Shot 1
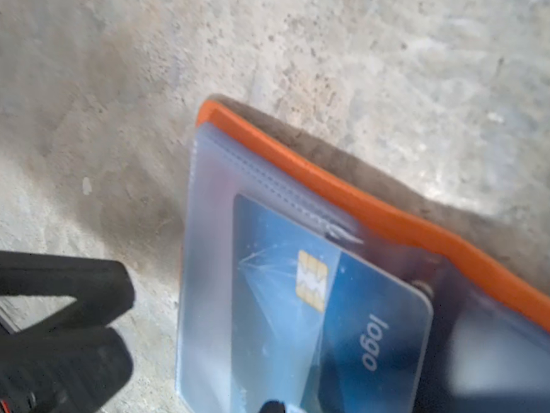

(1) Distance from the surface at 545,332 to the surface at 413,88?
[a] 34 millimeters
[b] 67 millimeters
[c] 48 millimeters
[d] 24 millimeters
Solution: c
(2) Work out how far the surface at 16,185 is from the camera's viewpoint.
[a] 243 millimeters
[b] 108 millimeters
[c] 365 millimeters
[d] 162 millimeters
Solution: a
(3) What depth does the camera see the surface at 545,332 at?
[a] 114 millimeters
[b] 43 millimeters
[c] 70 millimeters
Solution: c
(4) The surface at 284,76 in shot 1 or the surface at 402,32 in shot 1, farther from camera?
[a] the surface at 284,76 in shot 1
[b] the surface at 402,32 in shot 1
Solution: a
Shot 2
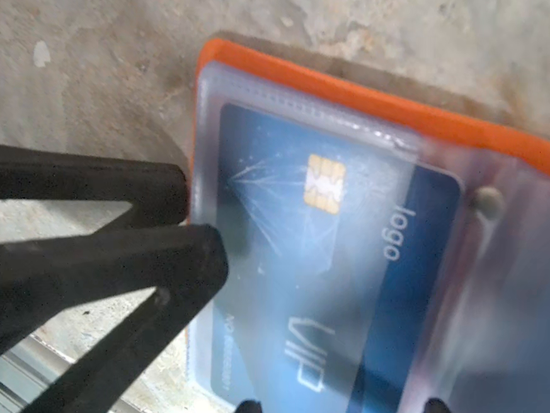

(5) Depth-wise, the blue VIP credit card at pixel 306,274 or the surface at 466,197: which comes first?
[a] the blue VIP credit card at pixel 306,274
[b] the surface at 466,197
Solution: b
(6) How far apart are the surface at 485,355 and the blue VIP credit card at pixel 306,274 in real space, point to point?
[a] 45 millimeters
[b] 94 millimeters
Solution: a
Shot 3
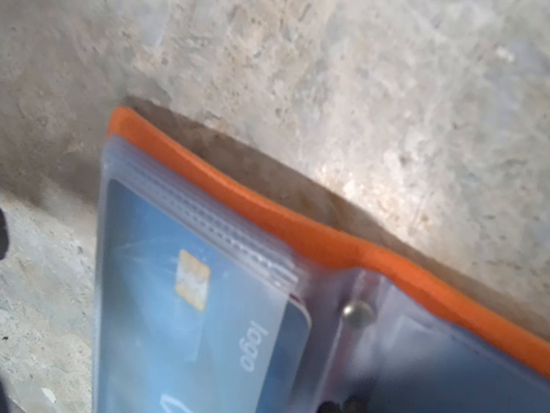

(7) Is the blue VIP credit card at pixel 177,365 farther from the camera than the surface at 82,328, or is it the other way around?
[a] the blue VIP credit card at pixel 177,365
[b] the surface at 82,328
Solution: b
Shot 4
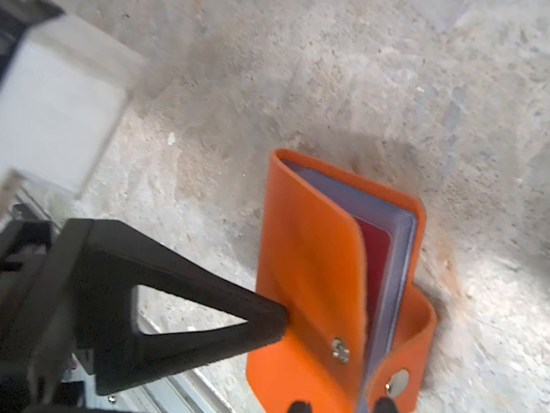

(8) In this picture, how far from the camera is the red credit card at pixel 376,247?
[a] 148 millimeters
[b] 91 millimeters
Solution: a
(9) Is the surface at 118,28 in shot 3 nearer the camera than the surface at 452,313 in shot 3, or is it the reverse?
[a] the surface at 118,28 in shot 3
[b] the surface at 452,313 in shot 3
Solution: b
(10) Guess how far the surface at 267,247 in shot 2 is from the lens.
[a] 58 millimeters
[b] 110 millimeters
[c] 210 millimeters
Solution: b
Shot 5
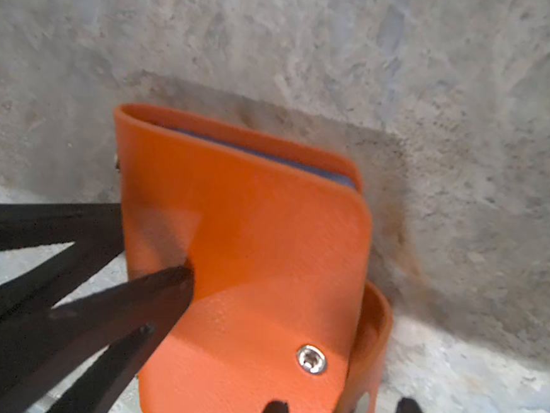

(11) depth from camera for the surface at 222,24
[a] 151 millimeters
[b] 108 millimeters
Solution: b
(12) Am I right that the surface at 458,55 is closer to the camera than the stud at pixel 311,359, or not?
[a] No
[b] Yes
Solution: b
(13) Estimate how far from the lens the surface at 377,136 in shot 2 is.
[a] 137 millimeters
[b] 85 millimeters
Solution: b
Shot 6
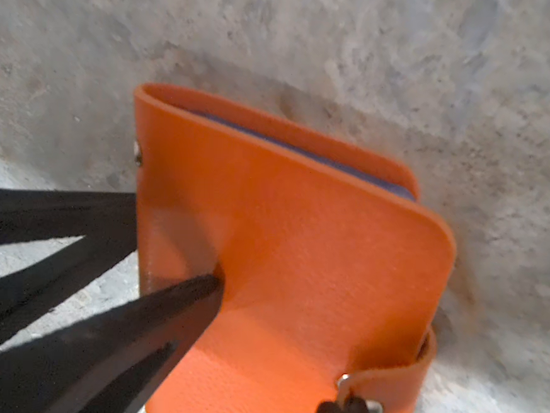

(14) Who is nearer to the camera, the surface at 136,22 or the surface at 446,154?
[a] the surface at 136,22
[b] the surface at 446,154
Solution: b
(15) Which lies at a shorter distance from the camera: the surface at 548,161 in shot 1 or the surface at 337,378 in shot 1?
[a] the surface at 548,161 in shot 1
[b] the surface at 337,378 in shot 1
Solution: a
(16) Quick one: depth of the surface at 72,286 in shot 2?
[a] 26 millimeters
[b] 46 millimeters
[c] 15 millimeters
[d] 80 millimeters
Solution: d
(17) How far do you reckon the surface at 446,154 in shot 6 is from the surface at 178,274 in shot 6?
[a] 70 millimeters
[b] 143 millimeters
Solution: a
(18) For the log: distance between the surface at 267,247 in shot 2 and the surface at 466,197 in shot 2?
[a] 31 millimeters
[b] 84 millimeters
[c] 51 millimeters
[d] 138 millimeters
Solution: c
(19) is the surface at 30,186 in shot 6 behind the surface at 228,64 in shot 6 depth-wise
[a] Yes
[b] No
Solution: a
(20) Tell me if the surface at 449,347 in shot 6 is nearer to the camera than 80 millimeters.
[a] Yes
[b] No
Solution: b
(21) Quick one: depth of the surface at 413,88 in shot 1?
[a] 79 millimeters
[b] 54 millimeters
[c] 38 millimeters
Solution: a
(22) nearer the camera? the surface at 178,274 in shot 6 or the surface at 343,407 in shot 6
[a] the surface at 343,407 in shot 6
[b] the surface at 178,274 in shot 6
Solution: a
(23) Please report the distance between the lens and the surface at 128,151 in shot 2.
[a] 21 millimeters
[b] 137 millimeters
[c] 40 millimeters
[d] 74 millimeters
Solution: b
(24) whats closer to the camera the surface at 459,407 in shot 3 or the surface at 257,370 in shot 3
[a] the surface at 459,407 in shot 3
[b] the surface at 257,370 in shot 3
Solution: a
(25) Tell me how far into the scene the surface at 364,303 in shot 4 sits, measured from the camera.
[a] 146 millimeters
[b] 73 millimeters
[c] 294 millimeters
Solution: a
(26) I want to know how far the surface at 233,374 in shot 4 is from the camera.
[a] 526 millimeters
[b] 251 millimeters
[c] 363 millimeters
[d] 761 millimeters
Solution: b
